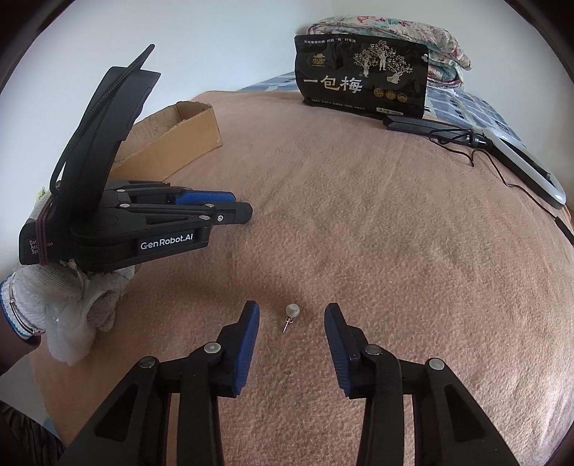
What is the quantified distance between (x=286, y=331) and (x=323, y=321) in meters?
0.02

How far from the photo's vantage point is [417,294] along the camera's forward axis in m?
0.13

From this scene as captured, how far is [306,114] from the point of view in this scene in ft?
1.10

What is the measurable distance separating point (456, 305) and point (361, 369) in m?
0.11

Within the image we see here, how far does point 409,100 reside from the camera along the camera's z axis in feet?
0.83

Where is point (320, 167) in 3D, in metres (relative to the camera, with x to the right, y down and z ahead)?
(0.034, -0.089, 0.228)

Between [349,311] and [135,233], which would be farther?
[349,311]

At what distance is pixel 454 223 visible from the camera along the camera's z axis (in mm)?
166

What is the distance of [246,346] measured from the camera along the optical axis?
0.08 metres

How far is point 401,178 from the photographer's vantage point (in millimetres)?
209

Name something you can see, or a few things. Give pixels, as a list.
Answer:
- folded quilt (445, 43)

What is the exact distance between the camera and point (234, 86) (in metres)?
0.59

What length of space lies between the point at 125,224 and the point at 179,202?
8.3 cm

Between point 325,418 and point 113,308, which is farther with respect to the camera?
point 113,308

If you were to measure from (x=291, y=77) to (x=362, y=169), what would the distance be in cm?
73.8

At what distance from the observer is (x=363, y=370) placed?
2.64 inches

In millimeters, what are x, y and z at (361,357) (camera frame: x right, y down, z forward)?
(27, 40, 71)

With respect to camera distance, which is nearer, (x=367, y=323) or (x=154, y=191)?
(x=367, y=323)
